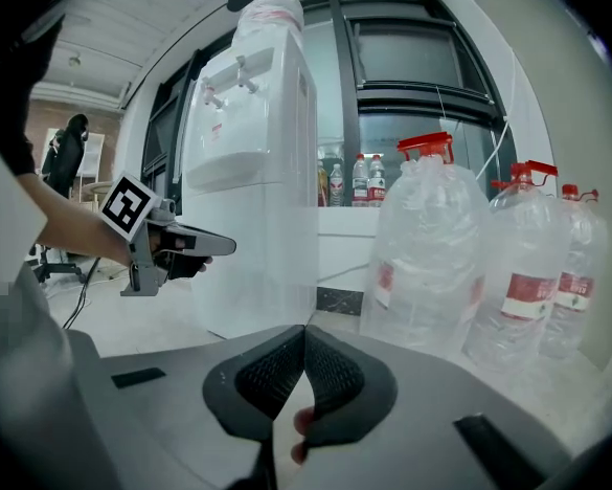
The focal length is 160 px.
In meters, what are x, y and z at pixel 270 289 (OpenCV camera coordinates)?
(-0.069, 0.086, 0.296)

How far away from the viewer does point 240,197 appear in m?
0.282

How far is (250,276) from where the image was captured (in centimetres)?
30.3

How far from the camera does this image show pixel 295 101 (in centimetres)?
28.8

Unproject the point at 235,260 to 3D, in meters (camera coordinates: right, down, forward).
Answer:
(-0.143, 0.031, 0.307)

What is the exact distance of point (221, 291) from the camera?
339 millimetres

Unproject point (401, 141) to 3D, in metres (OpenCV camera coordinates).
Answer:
(0.185, -0.201, 0.250)

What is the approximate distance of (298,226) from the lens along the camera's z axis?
0.368m

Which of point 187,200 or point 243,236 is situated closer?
point 243,236

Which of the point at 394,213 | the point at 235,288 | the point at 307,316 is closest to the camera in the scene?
the point at 394,213

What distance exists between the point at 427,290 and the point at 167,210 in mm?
427

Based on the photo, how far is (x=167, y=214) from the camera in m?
0.185

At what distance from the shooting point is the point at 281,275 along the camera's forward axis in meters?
0.301

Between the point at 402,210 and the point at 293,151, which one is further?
the point at 293,151

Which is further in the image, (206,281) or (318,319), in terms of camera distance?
(318,319)

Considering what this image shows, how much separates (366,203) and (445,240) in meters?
0.413

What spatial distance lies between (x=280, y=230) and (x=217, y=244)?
115 millimetres

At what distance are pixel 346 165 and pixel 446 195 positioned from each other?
1.952ft

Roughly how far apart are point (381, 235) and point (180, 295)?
861 millimetres

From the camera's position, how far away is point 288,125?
27.0 centimetres

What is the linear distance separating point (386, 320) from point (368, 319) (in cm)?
6.6

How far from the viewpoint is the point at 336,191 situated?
714mm

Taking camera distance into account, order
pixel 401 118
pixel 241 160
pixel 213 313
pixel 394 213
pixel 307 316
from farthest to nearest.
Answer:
pixel 401 118 → pixel 307 316 → pixel 213 313 → pixel 394 213 → pixel 241 160
